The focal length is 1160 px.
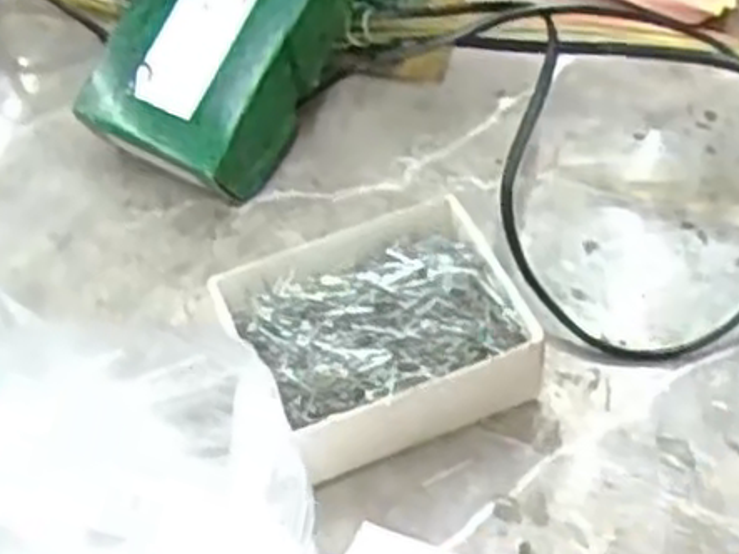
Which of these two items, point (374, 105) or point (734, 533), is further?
point (374, 105)

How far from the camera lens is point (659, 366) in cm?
44.4

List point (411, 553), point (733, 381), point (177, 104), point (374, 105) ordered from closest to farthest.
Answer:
point (411, 553), point (733, 381), point (177, 104), point (374, 105)

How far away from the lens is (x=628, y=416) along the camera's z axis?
431 mm

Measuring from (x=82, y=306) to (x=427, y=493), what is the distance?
0.168m

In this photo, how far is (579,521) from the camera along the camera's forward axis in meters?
0.406

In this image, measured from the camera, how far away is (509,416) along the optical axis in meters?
0.434

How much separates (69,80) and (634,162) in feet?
0.880

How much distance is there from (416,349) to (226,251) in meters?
0.117

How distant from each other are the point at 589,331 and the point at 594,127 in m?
0.112

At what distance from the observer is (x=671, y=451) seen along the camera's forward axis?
0.421 m

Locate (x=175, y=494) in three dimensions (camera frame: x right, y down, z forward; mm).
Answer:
(-65, 74, 391)

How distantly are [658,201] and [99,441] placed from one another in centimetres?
25.1

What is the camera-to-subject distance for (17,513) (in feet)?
1.289

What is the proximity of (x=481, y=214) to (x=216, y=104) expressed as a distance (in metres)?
0.122

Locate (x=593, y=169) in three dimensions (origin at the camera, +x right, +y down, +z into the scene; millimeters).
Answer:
(97, -47, 510)

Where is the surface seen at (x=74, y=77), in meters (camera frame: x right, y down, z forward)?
(-0.143, -0.097, 0.560)

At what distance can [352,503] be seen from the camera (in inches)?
16.26

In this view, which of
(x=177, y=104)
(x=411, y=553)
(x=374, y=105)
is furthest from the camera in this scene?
(x=374, y=105)

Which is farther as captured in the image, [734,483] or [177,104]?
[177,104]

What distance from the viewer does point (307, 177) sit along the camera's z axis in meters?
0.514

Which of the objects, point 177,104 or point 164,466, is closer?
point 164,466

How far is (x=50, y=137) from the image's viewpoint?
21.04 inches
